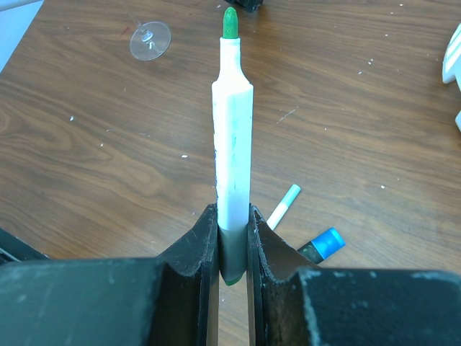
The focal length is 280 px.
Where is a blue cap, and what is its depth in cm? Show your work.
Position in the image: (328, 241)
Endpoints: (317, 250), (339, 235)
Apparent size = √((339 − 317)² + (250 − 235)²) = 27 px
Real size ≈ 3.2 cm
Depth = focal length × real size / apparent size = 280 × 3.2 / 27 = 33.2 cm
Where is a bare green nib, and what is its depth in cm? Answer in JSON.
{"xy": [231, 21], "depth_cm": 7.8}
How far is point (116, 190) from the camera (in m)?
0.440
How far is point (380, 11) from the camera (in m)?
0.416
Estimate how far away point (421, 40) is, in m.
0.393
